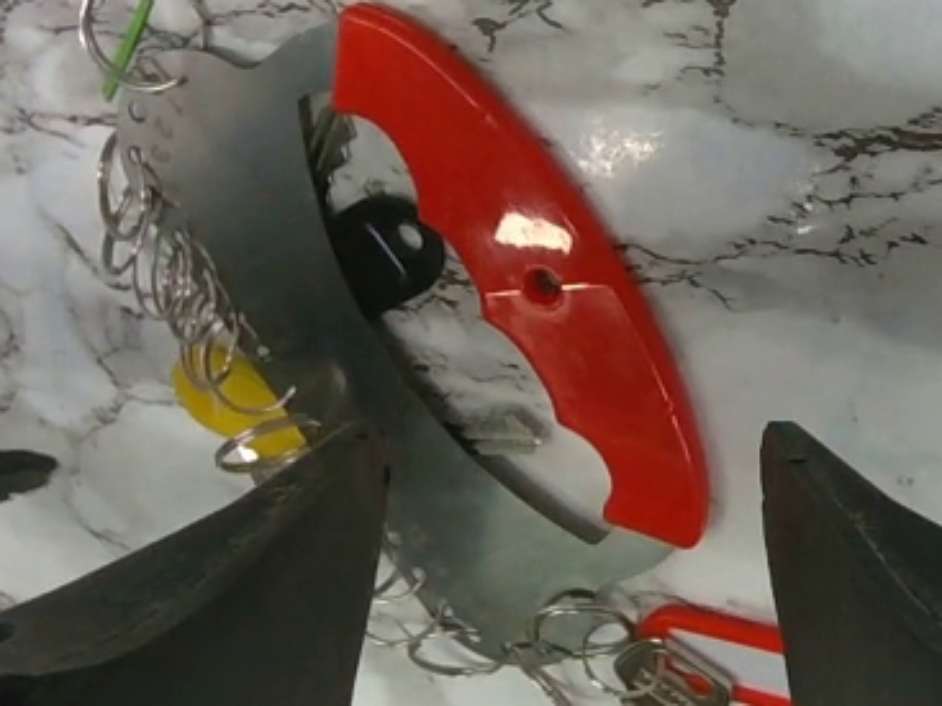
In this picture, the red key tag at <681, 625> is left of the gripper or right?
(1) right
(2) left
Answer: (1) right
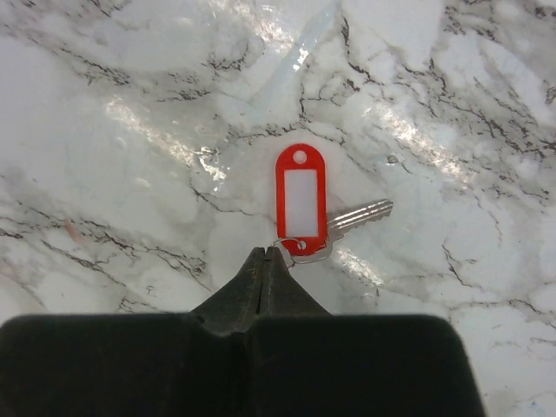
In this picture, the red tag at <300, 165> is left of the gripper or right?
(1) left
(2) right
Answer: (2) right
